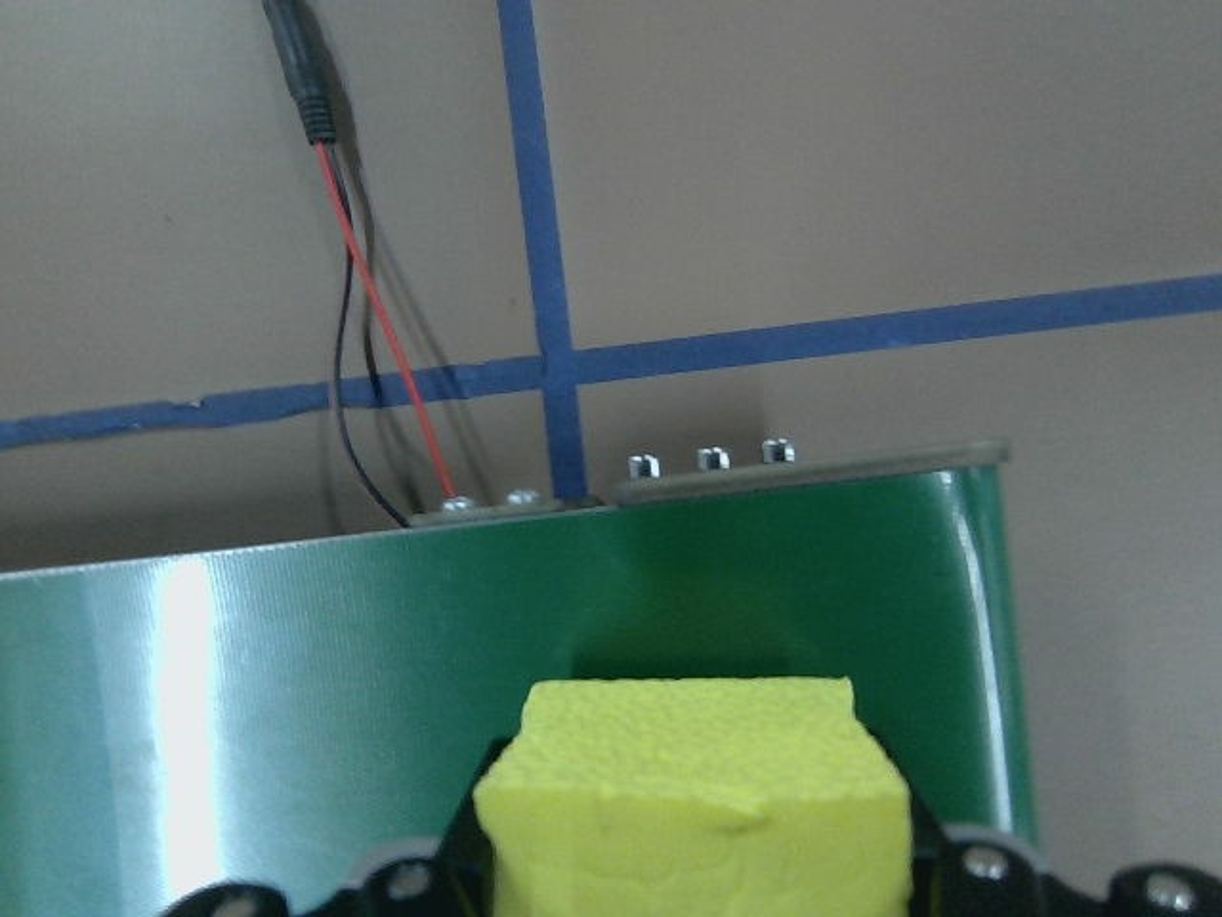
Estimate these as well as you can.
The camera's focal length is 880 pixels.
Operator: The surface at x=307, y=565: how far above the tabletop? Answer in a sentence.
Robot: Its height is 0.067 meters.
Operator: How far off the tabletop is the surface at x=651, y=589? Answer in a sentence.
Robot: It's 0.067 meters up.
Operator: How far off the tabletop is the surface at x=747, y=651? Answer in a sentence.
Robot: It's 0.066 meters up.
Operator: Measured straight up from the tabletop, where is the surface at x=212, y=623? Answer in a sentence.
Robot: Its height is 0.066 meters.
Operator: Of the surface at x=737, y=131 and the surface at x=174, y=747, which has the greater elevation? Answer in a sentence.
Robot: It's the surface at x=174, y=747.
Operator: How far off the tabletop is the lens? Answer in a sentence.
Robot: The camera is at 0.250 meters.
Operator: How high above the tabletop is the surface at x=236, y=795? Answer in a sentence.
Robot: Its height is 0.066 meters.
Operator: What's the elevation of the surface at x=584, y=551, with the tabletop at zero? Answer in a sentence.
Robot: Its height is 0.067 meters.
